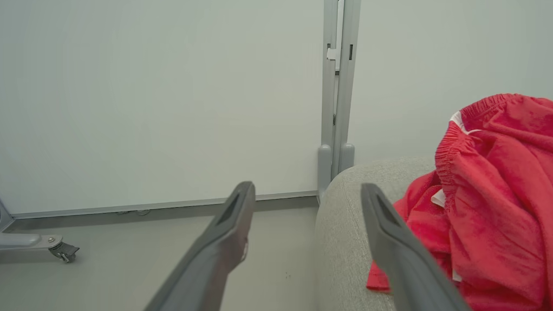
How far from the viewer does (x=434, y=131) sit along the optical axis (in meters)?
0.742

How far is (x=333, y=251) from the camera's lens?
0.349 m

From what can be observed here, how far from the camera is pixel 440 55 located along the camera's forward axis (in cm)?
64.9

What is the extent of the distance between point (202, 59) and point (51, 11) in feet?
1.038

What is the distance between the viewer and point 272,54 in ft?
2.108

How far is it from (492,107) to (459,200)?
4.50 inches

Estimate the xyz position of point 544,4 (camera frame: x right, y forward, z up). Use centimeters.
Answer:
(66.3, 59.3, 37.9)

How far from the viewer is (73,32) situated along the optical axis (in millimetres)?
606

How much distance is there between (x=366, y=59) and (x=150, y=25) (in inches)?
19.77

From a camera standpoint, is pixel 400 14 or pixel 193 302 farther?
pixel 400 14

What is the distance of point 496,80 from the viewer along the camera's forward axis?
677 millimetres

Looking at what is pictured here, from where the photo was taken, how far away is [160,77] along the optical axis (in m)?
0.657

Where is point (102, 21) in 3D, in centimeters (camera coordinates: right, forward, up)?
(-37.3, 59.9, 28.8)

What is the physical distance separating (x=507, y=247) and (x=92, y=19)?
2.578ft

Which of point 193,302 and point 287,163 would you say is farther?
point 287,163

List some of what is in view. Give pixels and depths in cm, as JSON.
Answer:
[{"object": "seat", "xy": [347, 255], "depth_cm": 31.4}]

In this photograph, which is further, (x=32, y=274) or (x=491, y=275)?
(x=32, y=274)

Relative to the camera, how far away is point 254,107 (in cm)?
69.8
